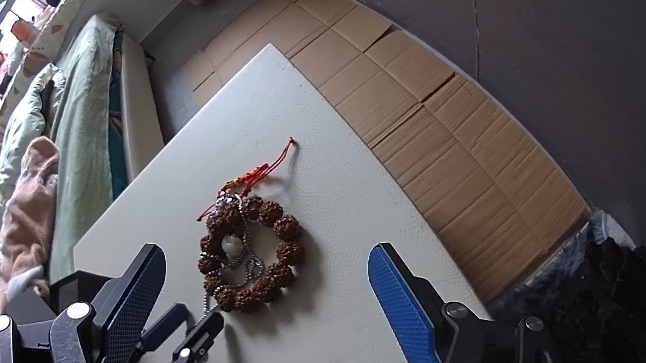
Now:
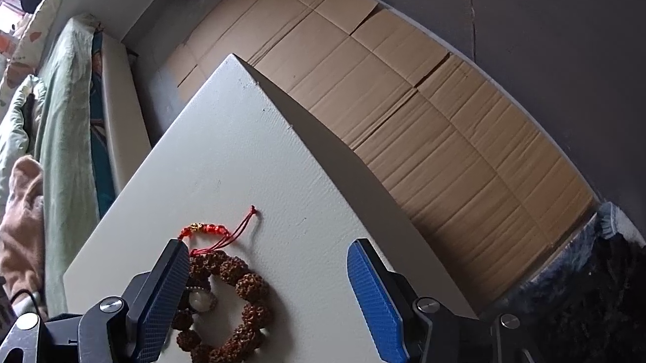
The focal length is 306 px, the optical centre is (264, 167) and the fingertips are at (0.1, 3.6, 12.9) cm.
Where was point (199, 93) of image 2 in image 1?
[237, 75]
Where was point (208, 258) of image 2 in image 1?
[247, 202]
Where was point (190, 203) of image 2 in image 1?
[225, 163]
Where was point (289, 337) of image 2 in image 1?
[319, 275]
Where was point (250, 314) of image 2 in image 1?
[286, 249]
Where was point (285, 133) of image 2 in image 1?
[320, 102]
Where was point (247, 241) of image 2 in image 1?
[286, 170]
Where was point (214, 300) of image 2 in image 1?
[246, 243]
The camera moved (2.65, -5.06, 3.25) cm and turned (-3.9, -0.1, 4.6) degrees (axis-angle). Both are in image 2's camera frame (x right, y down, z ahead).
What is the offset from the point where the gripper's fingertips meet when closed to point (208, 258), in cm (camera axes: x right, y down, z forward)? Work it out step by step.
Match in image 1: (247, 202)
Lens distortion: small
With the camera's turn undone = (247, 202) rotated by (3.9, 0.1, -4.6) degrees = (250, 182)
Disparity in y = 182 - 258 = -76 px
Pixels from centre = 182 - 167 = 15 px
Depth = (focal length · move down - pixels from centre · move ahead) / disparity = (306 · (-5.06) - 15 · 3.25) / (-76) = (-1548.36 - 48.75) / (-76) = -1597.11 / (-76) = 21.0 cm
Right of the camera ≈ -4.1 cm
Down from the camera ≈ 6.6 cm
From the fingertips = (right, down, depth) - fingertips = (-4.1, 6.6, 21.0) - (0.1, 3.6, 12.9) = (-4.2, 3.0, 8.1) cm
Between the fingers? no
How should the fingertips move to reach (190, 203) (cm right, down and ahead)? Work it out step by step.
Match in image 1: (225, 163)
Lens distortion: small
With the camera's turn undone = (225, 163) rotated by (3.9, 0.1, -4.6) degrees = (224, 145)
Disparity in y = 145 - 203 = -58 px
Pixels from centre = 145 - 167 = -22 px
Depth = (focal length · move down - pixels from centre · move ahead) / disparity = (306 · (-5.06) - (-22) · 3.25) / (-58) = (-1548.36 - (-71.5)) / (-58) = -1476.86 / (-58) = 25.5 cm
Right of the camera ≈ -6.4 cm
Down from the camera ≈ 3.0 cm
From the fingertips = (right, down, depth) - fingertips = (-6.4, 3.0, 25.5) - (0.1, 3.6, 12.9) = (-6.5, -0.6, 12.6) cm
Between the fingers? no
